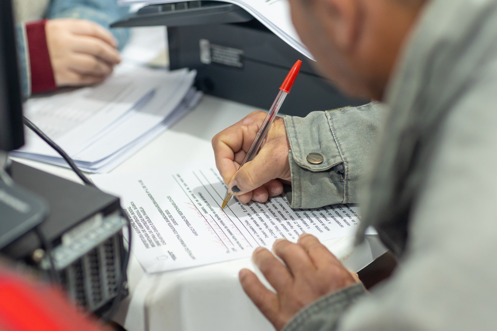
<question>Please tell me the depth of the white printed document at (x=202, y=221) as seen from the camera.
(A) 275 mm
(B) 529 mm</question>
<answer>(B) 529 mm</answer>
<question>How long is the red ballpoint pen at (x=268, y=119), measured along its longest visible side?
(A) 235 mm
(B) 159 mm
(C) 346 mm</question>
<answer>(B) 159 mm</answer>
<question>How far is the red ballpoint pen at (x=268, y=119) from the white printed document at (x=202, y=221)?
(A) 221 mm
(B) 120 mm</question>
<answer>(B) 120 mm</answer>
